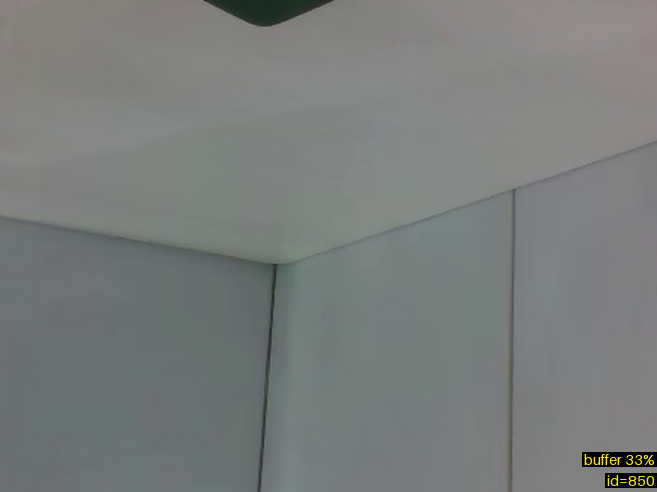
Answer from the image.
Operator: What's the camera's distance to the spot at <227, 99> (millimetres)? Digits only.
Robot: 544
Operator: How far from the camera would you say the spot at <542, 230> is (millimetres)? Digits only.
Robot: 616
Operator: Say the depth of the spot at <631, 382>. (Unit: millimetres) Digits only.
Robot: 526
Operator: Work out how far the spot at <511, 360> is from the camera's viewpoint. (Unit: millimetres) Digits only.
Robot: 618
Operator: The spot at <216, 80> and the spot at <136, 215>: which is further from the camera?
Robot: spot at <136, 215>
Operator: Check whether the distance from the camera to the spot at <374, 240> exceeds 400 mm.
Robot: yes
